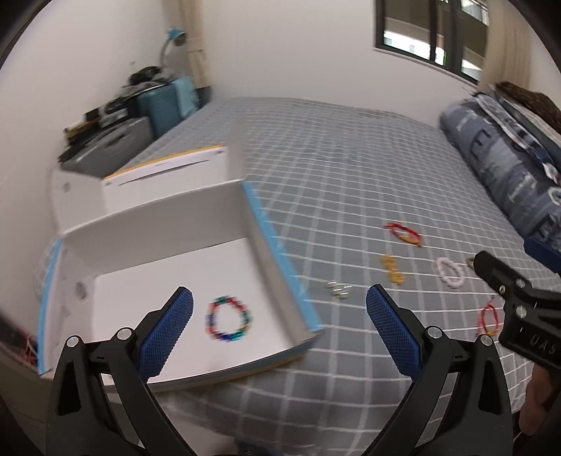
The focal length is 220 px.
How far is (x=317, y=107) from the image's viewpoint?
99.7cm

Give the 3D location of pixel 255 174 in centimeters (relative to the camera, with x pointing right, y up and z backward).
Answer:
(-6.2, 15.1, -57.0)

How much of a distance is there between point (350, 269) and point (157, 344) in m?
0.318

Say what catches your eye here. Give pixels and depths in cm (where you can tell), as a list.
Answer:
- multicoloured bead bracelet (229, 319)
- open white box (270, 252): 22.6 cm

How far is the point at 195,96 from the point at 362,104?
96.4cm

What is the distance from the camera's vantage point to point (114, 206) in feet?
1.392

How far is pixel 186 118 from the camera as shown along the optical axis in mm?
1015

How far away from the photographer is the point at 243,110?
3.231ft

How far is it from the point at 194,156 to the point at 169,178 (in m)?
0.082

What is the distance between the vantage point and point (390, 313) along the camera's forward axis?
0.269 feet

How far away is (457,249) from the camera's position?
0.360 meters

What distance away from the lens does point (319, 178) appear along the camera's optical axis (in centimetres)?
56.1

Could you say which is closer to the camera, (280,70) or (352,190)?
(352,190)

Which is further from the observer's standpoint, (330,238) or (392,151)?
(392,151)

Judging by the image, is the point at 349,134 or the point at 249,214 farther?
the point at 349,134

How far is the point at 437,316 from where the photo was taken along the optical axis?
0.260 metres

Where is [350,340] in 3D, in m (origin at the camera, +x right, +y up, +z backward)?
(0.097, -0.149, -0.254)

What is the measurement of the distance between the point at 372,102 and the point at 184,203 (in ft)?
3.823
